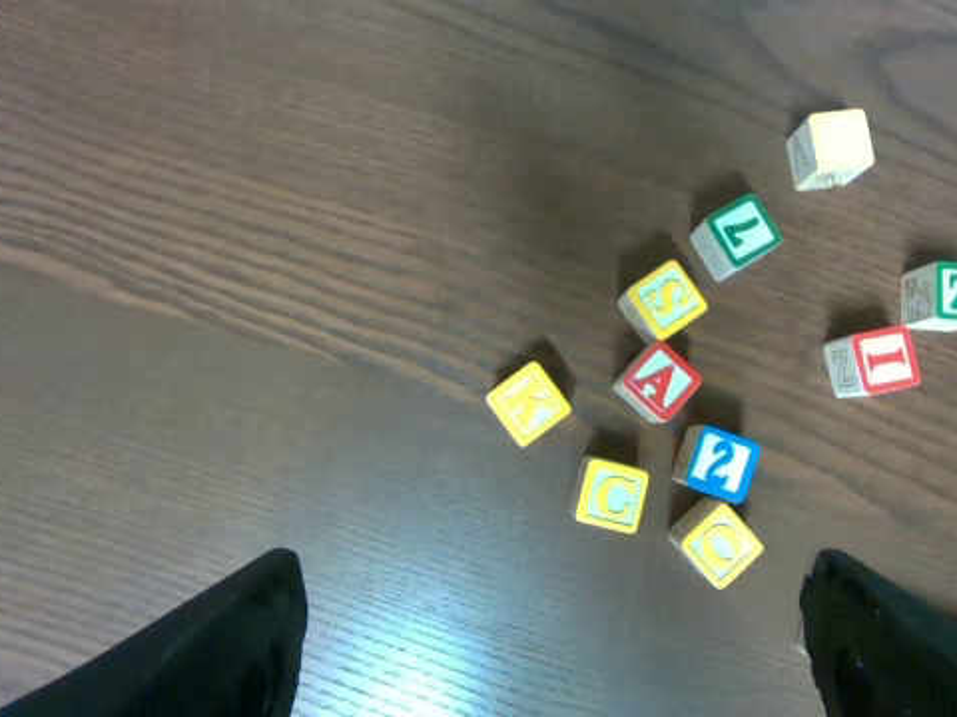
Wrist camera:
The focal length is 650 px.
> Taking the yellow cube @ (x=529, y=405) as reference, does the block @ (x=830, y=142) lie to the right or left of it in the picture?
right
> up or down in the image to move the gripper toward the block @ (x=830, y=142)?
up
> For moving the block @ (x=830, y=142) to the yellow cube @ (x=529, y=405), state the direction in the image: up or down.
down
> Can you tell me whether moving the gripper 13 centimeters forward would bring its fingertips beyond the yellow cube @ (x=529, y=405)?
no
